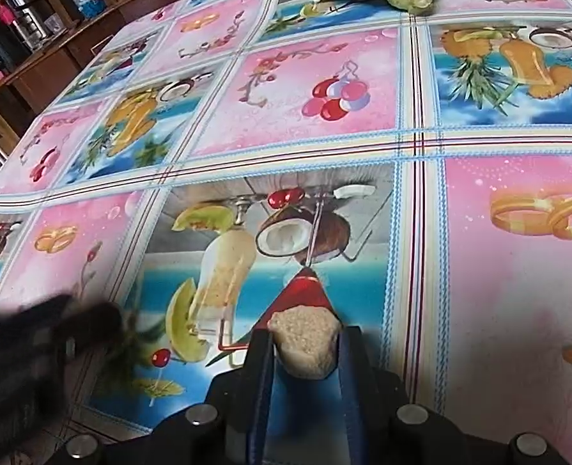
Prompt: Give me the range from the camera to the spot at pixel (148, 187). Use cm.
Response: 22.9 centimetres.

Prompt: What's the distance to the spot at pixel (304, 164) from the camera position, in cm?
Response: 18.9 centimetres.

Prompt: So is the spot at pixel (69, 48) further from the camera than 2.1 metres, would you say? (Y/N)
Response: N.

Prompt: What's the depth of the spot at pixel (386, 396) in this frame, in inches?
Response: 3.3 inches.

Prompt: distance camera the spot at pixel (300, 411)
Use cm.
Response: 11.9 centimetres.

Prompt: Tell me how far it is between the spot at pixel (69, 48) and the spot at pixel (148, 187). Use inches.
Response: 52.9 inches.

